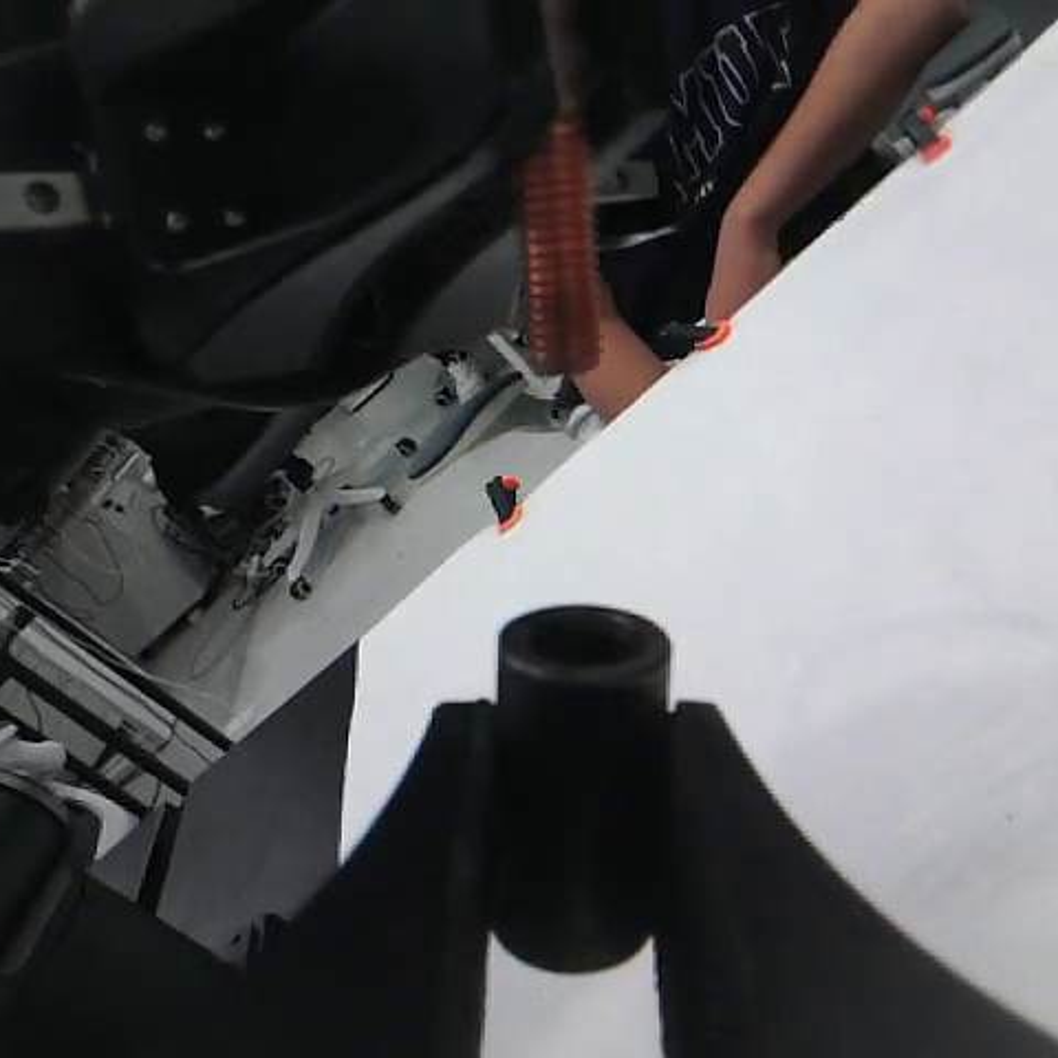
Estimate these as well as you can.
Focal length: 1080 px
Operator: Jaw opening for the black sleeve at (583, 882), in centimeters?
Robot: 1.7 cm.
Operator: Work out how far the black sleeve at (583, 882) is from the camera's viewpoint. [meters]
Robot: 0.104 m.
